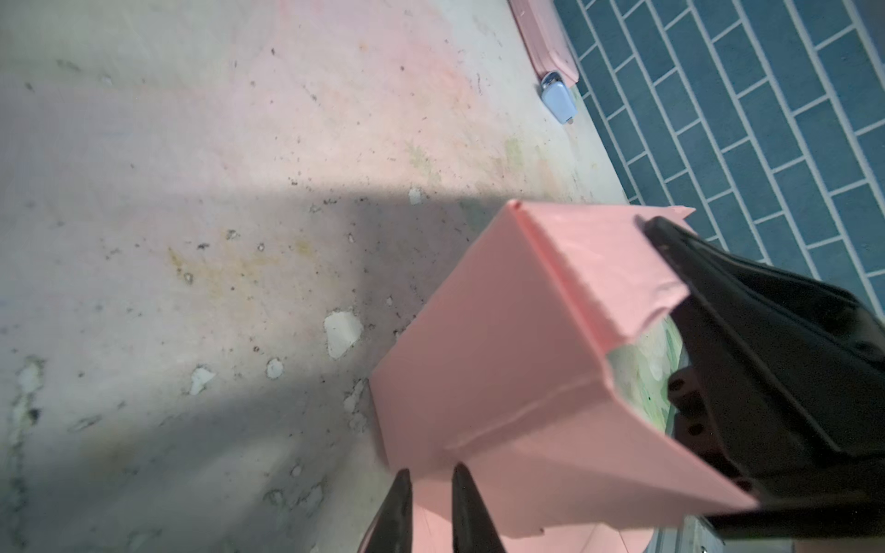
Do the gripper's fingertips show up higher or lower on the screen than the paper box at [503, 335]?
Lower.
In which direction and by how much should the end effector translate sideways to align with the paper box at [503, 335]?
Right: 1.9 centimetres.
